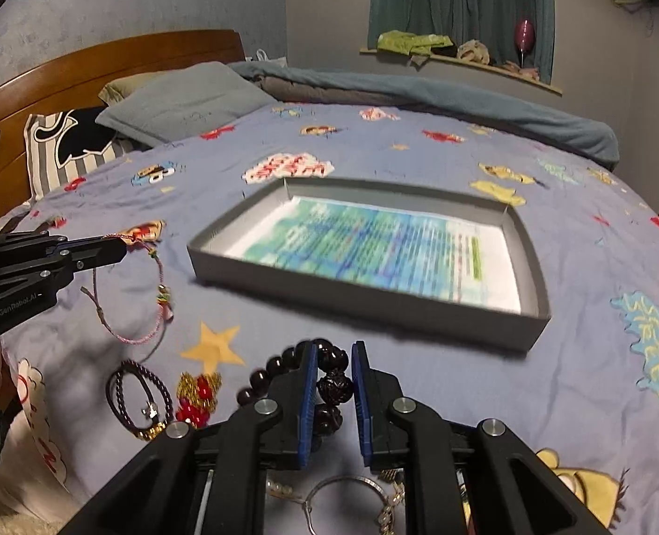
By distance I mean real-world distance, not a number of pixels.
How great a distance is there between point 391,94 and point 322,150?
69.7 cm

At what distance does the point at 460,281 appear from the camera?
0.23m

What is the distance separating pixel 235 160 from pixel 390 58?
201.7 cm

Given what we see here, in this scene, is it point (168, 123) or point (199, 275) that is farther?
point (168, 123)

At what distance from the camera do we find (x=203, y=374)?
0.18 meters

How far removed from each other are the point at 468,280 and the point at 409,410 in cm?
19.4

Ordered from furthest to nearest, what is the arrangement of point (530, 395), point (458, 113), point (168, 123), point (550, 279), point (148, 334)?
point (458, 113) → point (168, 123) → point (550, 279) → point (148, 334) → point (530, 395)

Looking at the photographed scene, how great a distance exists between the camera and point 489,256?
0.26 m

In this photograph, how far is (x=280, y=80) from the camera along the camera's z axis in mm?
1142

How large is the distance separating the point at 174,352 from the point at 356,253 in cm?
18.5

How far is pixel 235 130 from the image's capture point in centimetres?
74.3

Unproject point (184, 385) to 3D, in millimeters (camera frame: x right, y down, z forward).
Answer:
(-103, 82, 173)

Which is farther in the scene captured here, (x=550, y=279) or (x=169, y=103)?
(x=169, y=103)

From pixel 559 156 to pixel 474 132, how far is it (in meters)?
0.32

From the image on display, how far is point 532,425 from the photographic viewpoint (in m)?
0.12

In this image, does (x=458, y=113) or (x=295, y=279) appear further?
(x=458, y=113)

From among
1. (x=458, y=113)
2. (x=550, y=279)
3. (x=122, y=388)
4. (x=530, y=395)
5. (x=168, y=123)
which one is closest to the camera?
(x=530, y=395)

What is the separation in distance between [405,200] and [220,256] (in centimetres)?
22.3

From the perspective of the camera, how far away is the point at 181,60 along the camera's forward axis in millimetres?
1066

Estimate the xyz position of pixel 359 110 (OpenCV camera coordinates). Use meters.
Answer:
(0.107, -0.569, 0.931)

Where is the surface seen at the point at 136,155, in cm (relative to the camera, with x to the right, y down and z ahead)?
(-55.9, -33.4, 65.2)

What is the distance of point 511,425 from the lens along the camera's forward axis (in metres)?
0.13

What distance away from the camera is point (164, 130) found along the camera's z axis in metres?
0.70
